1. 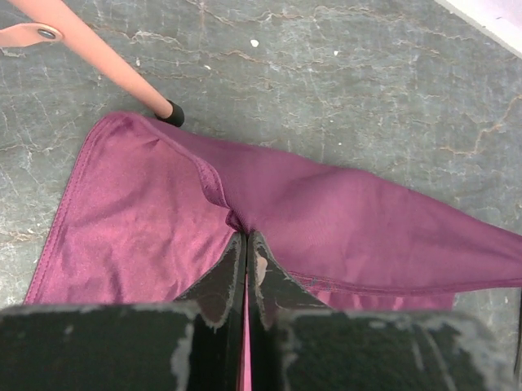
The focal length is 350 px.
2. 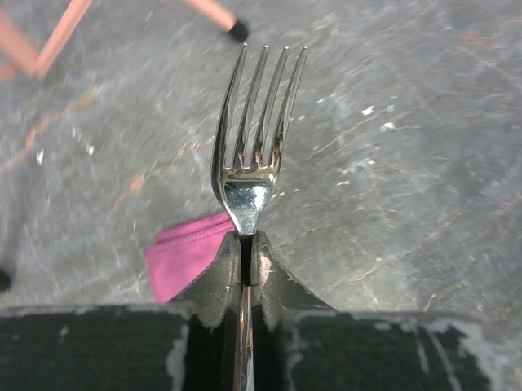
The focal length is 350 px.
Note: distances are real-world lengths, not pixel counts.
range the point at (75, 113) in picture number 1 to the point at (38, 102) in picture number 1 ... 24 mm
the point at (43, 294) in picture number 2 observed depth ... 298 mm
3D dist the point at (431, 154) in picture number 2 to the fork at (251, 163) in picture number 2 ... 256 mm
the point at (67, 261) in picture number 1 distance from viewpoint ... 258 mm
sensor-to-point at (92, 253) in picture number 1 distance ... 266 mm
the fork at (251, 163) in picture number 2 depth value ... 143 mm
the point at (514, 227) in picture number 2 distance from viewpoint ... 325 mm
